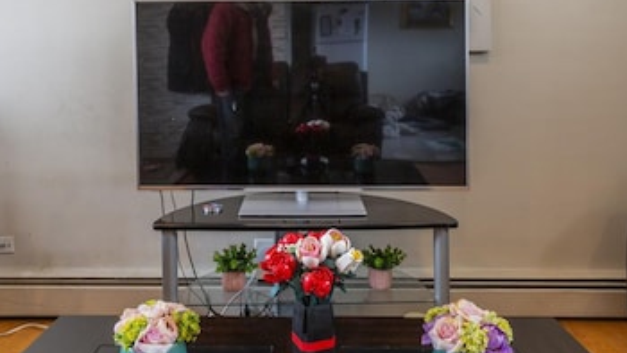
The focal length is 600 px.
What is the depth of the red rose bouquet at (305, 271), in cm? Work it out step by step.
Edge pixels: (258, 264), (362, 264)
True size ≈ 19.3 cm
Size in pixels = 362 - 258 = 104 px
Depth = focal length * true size / size in pixels = 600 * 19.3 / 104 = 111.3 cm
